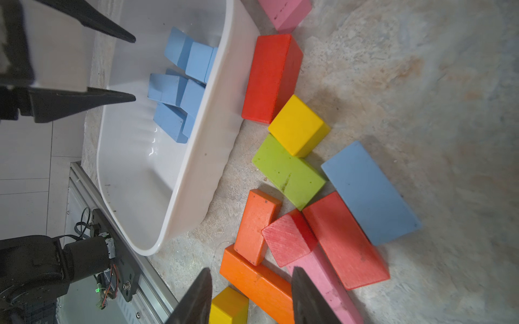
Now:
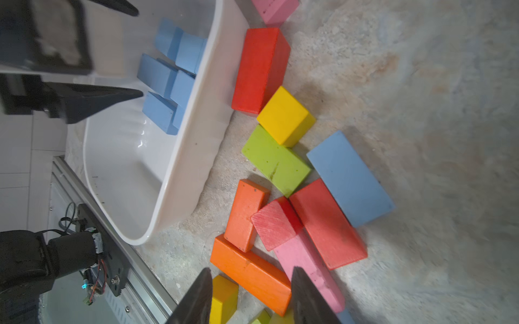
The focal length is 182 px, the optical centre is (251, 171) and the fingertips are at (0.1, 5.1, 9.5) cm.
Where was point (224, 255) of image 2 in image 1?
[234, 267]
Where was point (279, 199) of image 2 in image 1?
[291, 213]
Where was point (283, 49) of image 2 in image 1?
[296, 55]
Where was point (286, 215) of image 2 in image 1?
[299, 230]
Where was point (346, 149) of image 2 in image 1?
[364, 160]
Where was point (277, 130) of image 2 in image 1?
[289, 140]
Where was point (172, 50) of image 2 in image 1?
[182, 59]
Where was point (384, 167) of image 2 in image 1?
[407, 181]
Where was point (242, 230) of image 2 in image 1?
[253, 242]
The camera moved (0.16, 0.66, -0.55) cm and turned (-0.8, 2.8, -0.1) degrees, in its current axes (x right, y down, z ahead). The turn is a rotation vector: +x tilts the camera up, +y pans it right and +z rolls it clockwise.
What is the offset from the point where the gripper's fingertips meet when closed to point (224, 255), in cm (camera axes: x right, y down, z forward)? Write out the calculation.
Match in image 1: (234, 267)
Lens distortion: small
With the camera's turn undone = (234, 267) rotated by (0.8, -2.8, 0.1) degrees = (225, 264)
Disparity in y = 264 - 255 = 9 px, too small to triangulate
Estimated depth ~ 19.0 cm
Right of the camera ~ -2.8 cm
Down from the camera ~ 8.1 cm
Offset = (right, down, depth) - fingertips = (-2.8, 8.1, 19.0) - (0.1, 5.1, 9.5) = (-2.9, 3.0, 9.5) cm
Between the fingers? no
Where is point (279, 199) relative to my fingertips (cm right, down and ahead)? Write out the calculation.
Match in image 1: (291, 213)
Lens distortion: small, but non-square pixels can throw off triangulation
Estimated depth ~ 14.5 cm
Right of the camera = (x - centre x) * depth / focal length = (279 - 251) * 14.5 / 182 = 2.2 cm
Down from the camera = (y - centre y) * depth / focal length = (199 - 171) * 14.5 / 182 = 2.2 cm
Offset = (right, down, depth) - fingertips = (2.2, 2.2, 14.5) - (0.1, 5.1, 9.5) = (2.1, -2.9, 5.0) cm
Between the fingers? no
